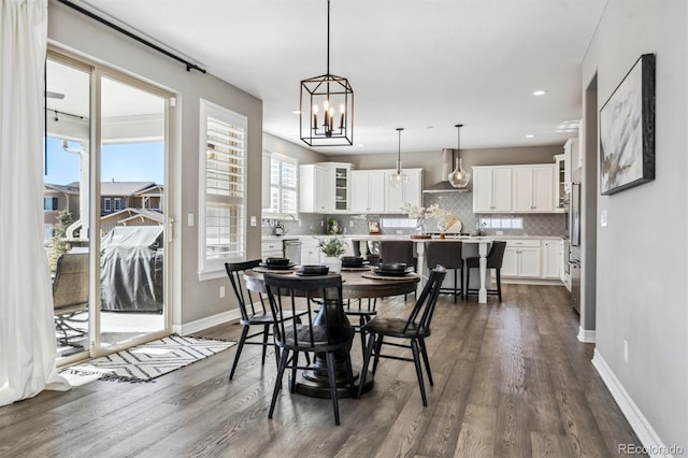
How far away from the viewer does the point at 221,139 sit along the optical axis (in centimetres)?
521

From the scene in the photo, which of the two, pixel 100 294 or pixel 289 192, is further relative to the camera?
pixel 289 192

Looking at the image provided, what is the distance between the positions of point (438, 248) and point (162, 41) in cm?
425

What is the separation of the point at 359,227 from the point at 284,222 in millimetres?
2199

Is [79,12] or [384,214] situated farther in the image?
[384,214]

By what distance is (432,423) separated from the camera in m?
2.62

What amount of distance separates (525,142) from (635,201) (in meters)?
6.80

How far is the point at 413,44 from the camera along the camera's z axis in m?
4.21

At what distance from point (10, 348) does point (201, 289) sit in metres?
2.13

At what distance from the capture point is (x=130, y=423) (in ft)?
8.49

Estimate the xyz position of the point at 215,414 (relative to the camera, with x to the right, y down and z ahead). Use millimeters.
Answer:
(-727, 1049, 2709)

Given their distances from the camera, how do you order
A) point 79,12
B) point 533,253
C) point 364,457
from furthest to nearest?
point 533,253
point 79,12
point 364,457

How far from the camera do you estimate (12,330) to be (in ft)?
9.53

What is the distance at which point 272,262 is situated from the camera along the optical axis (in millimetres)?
3418

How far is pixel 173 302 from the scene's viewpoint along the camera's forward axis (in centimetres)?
466

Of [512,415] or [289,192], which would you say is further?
[289,192]

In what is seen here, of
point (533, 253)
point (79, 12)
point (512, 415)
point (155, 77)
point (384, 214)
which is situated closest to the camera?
point (512, 415)

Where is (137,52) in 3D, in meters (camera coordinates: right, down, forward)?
(-1.77, -1.51, 4.09)

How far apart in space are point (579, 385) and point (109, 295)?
3.95 m

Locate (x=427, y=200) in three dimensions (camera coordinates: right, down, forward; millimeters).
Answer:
(1735, -593, 9969)

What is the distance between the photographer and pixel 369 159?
10.5 meters

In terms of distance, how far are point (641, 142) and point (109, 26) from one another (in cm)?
377

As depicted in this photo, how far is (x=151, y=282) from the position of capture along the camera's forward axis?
4.63 meters
